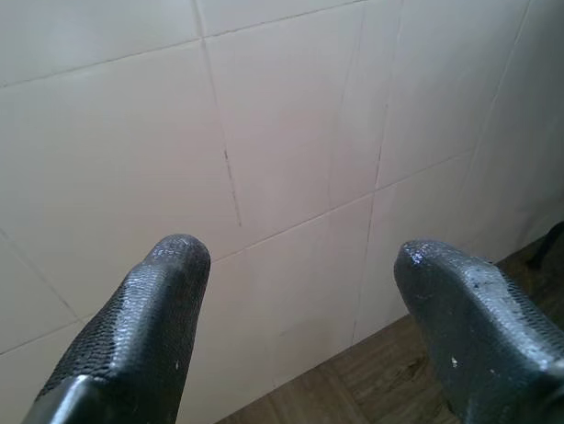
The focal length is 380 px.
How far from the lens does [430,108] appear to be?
0.476 m

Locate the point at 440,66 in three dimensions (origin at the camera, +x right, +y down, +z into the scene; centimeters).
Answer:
(18.5, -17.0, 43.6)

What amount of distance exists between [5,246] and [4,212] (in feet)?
0.124

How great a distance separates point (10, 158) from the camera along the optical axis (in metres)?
0.280

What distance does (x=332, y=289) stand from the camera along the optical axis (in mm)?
656

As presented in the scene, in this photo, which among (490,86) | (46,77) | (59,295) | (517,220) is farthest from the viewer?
(517,220)

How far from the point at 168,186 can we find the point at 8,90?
0.477 feet

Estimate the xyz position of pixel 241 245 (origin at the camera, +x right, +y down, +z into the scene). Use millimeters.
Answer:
(-51, 41, 467)

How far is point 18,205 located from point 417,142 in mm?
455

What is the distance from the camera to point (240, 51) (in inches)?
12.25

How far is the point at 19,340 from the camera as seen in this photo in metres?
0.397

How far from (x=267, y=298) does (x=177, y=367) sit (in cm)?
51.0

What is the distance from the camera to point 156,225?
386mm

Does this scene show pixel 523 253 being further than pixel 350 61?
Yes

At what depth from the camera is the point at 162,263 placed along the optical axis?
3.22 inches

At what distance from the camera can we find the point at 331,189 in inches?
18.98

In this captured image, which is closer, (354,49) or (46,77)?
(46,77)

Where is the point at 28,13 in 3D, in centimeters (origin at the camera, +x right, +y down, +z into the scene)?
(-15.7, -12.3, 23.1)

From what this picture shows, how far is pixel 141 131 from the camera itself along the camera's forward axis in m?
0.314

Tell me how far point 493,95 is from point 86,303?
0.587 metres

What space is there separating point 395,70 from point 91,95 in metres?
0.303

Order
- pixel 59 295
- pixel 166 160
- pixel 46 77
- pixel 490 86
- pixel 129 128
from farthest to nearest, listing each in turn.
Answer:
1. pixel 490 86
2. pixel 59 295
3. pixel 166 160
4. pixel 129 128
5. pixel 46 77

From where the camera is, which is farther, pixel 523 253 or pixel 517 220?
pixel 523 253
